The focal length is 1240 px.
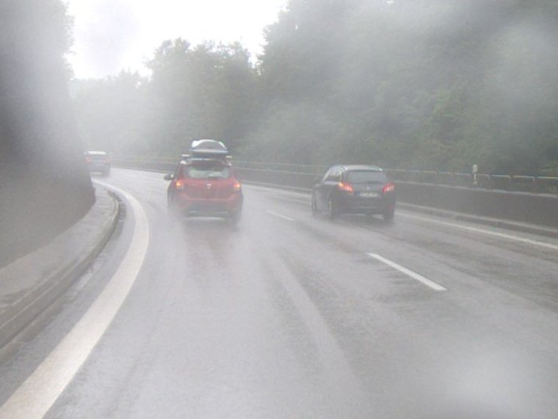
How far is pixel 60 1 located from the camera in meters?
40.5

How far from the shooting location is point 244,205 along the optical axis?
28845mm

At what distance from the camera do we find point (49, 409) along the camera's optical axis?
7.83 m

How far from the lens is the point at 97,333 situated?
36.7 ft

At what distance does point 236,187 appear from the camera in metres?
28.8

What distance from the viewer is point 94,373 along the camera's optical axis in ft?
29.7

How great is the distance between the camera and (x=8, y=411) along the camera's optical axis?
7.65m

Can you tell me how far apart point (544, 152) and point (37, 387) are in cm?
4456

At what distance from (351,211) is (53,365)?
2358 cm

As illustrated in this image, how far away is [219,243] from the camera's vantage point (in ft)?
94.2

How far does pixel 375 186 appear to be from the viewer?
107 feet

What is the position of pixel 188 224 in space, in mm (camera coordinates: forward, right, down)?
(28610, -2076, 326)

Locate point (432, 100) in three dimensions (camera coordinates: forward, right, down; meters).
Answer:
(70.39, 8.73, -5.91)

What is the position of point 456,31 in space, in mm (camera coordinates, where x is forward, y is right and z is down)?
(75505, 10824, -10404)
